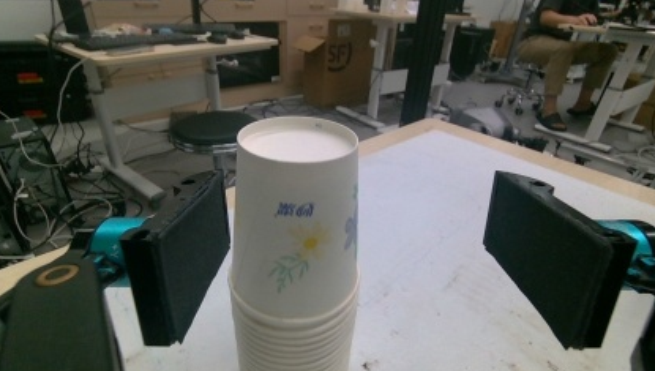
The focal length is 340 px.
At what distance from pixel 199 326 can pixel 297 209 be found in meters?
0.198

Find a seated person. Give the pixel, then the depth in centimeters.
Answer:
(557,51), 242.8 centimeters

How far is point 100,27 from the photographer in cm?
186.8

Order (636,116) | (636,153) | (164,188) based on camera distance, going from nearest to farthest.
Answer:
1. (164,188)
2. (636,153)
3. (636,116)

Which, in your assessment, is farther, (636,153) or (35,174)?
(636,153)

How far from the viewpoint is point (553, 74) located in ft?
8.169

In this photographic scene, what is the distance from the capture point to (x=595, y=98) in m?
2.725

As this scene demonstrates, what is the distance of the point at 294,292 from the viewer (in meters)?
0.153

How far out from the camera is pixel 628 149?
2296mm

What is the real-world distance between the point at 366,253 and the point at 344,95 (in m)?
2.495

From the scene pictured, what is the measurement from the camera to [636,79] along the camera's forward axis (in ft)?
8.033

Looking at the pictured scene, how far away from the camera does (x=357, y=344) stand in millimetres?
271

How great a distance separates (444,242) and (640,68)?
10.608 ft

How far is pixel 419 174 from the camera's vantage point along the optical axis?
1.723 ft

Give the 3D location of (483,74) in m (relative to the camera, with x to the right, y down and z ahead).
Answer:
(1.851, -1.310, 4.044)

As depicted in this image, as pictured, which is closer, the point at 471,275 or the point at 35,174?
the point at 471,275

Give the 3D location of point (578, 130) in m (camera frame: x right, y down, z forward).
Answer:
(1.850, -0.408, 2.508)

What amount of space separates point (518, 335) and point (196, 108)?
2.336 metres
